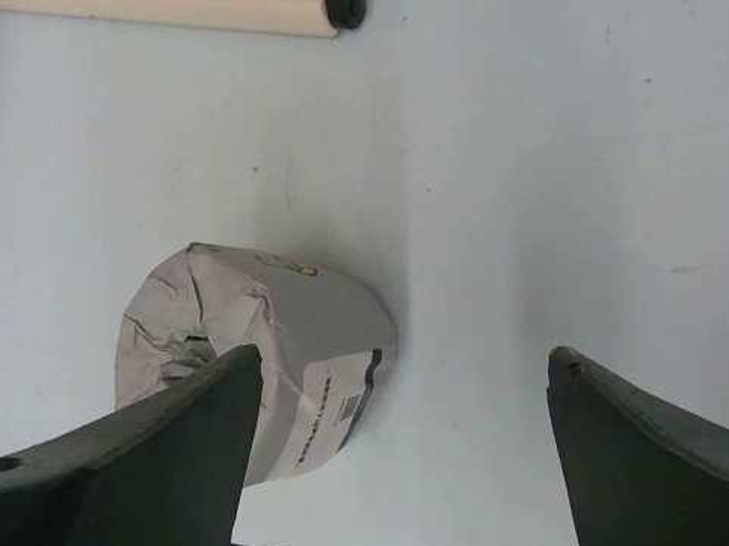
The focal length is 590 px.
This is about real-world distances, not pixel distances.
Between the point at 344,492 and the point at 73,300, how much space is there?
0.268m

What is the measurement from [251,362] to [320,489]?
0.237 meters

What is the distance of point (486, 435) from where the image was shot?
1.012 ft

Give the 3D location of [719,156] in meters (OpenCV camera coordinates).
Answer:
(0.168, -0.056, 0.268)

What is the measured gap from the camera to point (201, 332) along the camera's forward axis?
0.864 feet

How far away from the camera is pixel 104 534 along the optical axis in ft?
0.248

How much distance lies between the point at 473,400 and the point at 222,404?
0.216m

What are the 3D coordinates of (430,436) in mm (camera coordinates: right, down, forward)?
(37, 91, 323)

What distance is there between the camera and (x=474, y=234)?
1.052 ft

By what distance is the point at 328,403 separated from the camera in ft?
0.900

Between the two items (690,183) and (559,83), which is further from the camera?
(559,83)

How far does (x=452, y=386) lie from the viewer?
0.320 meters

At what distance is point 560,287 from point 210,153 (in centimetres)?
25.2

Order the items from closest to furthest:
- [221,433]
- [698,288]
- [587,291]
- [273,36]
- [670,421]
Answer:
[670,421] < [221,433] < [698,288] < [587,291] < [273,36]

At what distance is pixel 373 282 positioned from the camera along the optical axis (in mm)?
347

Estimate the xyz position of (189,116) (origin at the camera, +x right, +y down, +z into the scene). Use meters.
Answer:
(-0.122, -0.109, 0.425)

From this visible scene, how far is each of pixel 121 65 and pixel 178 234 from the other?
14.7 cm

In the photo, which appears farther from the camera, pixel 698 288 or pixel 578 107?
pixel 578 107

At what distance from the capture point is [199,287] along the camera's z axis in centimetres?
26.3

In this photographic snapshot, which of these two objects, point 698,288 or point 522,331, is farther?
point 522,331

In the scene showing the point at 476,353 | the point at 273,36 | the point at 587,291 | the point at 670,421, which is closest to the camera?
the point at 670,421

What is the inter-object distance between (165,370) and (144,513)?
0.634 ft

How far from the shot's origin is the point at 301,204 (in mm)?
375
